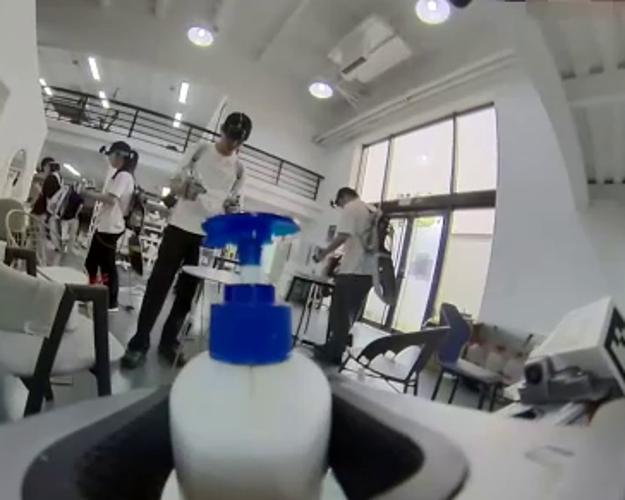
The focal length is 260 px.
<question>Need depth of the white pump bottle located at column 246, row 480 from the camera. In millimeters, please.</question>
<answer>65 millimeters</answer>
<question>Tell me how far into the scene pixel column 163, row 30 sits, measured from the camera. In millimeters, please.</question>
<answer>4248 millimeters</answer>
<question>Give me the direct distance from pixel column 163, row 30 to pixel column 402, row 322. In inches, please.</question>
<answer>316.9 inches</answer>
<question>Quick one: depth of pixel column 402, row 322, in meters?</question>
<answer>4.852 meters</answer>
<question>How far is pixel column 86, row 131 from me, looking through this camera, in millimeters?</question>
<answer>3709 millimeters</answer>
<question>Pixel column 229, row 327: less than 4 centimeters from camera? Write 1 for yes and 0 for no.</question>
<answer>0</answer>
